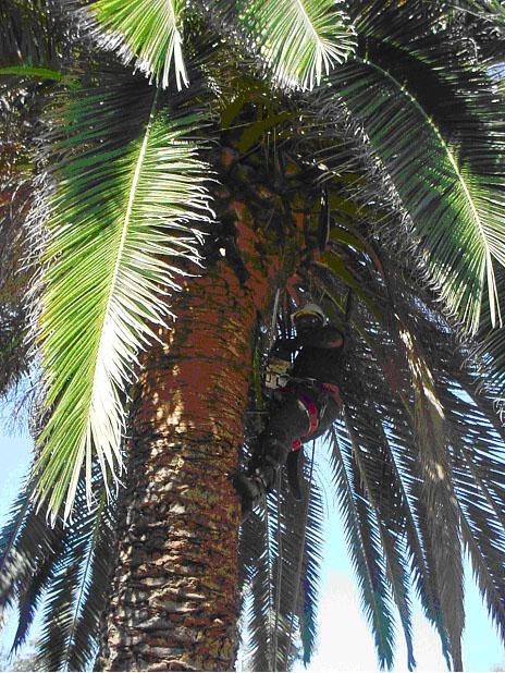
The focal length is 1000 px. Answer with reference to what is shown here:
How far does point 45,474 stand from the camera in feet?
12.0

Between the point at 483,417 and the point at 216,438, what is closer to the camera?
the point at 216,438

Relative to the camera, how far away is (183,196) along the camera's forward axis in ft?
14.2

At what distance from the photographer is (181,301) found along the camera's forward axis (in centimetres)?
531

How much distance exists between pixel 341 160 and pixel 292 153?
295mm

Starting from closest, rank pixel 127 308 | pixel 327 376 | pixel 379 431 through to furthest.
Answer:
pixel 127 308 → pixel 327 376 → pixel 379 431

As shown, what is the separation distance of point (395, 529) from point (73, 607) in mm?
2740

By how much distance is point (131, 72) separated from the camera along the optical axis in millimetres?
5000

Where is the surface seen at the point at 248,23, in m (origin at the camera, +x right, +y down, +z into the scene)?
(-0.02, -1.31, 4.19)

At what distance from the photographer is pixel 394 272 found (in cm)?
671

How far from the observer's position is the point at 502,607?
24.7 ft

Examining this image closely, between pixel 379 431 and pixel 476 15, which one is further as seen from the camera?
pixel 379 431

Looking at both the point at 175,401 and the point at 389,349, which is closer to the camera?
the point at 175,401

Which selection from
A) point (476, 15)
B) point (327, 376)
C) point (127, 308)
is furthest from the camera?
point (327, 376)

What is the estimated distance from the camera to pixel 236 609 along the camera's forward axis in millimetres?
4777

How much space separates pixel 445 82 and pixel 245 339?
170 centimetres

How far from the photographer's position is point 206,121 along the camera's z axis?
5.64m

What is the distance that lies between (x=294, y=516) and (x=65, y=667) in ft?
7.31

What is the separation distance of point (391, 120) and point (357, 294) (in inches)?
101

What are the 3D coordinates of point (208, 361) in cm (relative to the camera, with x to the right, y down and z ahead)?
(-23, 13, 517)

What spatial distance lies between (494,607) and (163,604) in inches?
154

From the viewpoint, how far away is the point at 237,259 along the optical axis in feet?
18.0

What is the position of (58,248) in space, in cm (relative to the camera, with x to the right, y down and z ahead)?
(-83, -37, 426)
